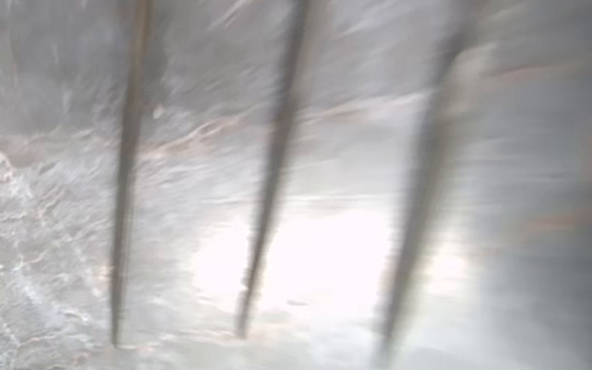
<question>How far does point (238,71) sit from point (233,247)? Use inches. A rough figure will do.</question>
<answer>2</answer>
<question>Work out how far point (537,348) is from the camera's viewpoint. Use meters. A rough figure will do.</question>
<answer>0.18</answer>
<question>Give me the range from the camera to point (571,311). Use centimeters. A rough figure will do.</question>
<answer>18</answer>
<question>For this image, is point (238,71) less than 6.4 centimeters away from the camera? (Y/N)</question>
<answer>N</answer>
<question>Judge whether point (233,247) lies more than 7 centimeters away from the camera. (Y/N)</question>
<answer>Y</answer>
